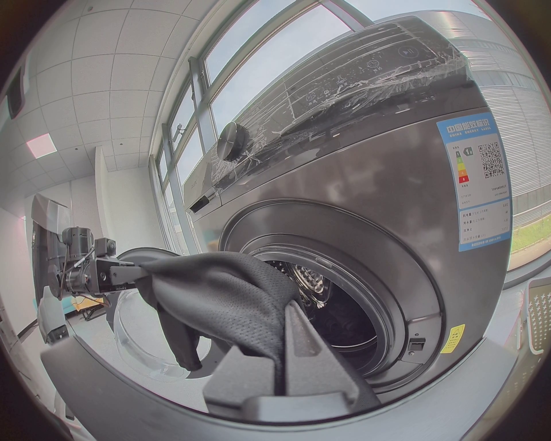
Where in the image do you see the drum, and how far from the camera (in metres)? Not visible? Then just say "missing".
<339, 310>, 0.34 meters
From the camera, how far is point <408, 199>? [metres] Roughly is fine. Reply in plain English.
Estimated at 0.10 meters.
